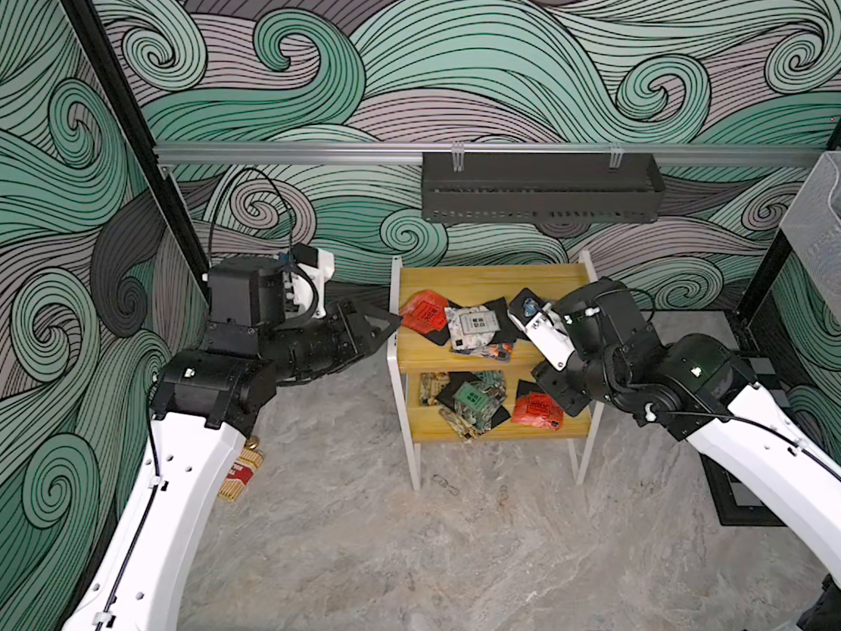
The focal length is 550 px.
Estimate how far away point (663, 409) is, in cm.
45.7
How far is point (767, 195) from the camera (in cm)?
106.0
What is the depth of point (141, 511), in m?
0.415
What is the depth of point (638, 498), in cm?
95.3
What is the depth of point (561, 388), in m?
0.623
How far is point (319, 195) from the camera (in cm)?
105.7
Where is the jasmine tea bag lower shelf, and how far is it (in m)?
(472, 404), 0.865 m
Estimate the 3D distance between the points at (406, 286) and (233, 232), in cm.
52.9
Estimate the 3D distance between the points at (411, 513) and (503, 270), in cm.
44.0
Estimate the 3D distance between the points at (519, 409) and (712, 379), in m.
0.435
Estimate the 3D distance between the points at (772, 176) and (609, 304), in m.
0.767
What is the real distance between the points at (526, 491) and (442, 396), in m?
0.242
